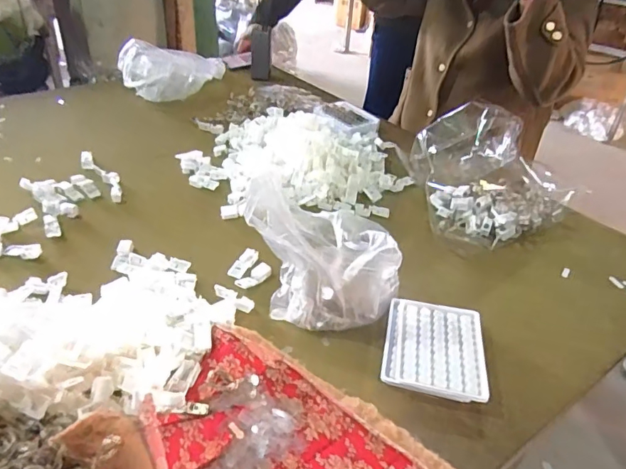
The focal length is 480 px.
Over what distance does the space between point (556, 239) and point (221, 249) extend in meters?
0.520

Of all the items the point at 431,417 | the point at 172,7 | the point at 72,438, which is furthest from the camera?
the point at 172,7

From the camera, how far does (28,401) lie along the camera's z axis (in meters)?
0.419

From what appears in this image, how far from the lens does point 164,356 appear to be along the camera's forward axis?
485mm

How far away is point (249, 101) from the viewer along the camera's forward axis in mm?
1095

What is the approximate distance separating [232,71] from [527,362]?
110.8 centimetres

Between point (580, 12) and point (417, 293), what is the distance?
0.784m

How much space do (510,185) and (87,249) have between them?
661mm

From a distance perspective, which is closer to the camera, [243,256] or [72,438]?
[72,438]

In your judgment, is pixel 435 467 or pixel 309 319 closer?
pixel 435 467

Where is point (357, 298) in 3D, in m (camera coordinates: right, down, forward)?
(0.050, 0.072, 0.548)

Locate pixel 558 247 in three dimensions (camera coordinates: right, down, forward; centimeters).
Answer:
(37.5, 2.0, 75.8)

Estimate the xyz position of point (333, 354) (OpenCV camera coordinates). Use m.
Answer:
(0.023, 0.139, 0.558)

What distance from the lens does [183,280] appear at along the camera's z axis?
617mm

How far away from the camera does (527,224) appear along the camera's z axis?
0.782 meters

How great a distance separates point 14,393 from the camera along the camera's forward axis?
16.67 inches

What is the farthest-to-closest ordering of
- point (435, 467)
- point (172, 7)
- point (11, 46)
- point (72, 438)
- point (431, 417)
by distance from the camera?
point (172, 7), point (11, 46), point (431, 417), point (435, 467), point (72, 438)

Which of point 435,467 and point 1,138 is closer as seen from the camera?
point 435,467

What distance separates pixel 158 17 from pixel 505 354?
2632 mm

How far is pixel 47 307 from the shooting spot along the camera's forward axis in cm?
51.2

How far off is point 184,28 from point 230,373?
8.375 feet

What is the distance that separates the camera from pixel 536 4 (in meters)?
0.934

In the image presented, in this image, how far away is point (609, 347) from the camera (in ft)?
1.972
